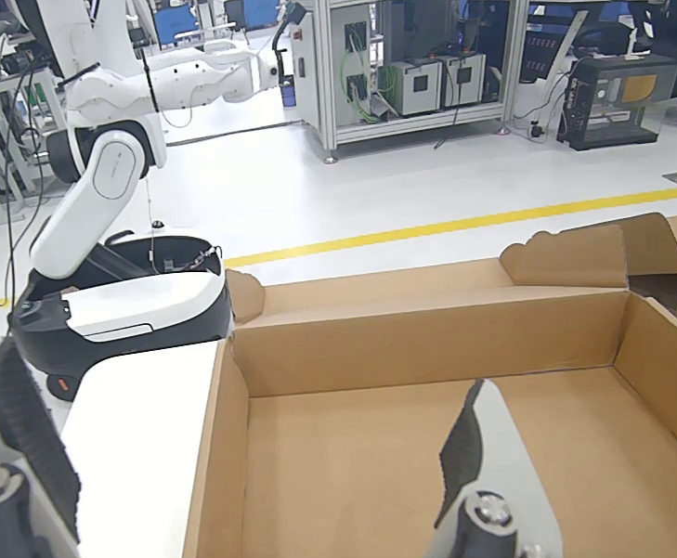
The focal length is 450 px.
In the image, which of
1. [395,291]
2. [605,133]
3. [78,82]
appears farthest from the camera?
[605,133]

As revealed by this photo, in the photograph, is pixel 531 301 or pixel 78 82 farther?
pixel 78 82

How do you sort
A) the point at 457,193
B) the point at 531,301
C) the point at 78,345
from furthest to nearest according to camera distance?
the point at 457,193 → the point at 78,345 → the point at 531,301

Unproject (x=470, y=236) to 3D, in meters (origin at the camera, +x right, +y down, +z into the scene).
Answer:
(0.571, -0.178, 2.171)

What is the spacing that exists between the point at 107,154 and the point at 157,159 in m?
0.142

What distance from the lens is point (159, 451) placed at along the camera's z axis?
1.090 feet

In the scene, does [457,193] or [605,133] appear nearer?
[457,193]

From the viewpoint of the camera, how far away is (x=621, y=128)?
3032mm

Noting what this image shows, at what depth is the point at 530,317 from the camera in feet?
1.249

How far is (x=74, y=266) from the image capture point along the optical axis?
1285 millimetres

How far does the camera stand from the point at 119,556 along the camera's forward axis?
255mm

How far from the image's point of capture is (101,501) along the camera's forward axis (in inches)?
11.40

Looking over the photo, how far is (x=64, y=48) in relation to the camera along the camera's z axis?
35.75 inches

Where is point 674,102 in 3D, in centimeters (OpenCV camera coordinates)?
(227.1, -118.6, 358.0)

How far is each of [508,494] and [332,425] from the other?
26.4 cm

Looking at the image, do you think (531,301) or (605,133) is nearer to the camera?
(531,301)

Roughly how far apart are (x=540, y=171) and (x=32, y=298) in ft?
8.402

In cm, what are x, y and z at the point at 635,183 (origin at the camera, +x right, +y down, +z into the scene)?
(143.7, -45.3, 252.9)

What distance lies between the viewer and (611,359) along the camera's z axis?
39.1cm

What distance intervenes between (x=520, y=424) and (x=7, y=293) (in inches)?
97.97

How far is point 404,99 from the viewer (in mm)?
3080

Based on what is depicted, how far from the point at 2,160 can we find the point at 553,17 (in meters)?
3.714

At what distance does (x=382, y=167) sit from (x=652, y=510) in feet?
9.088
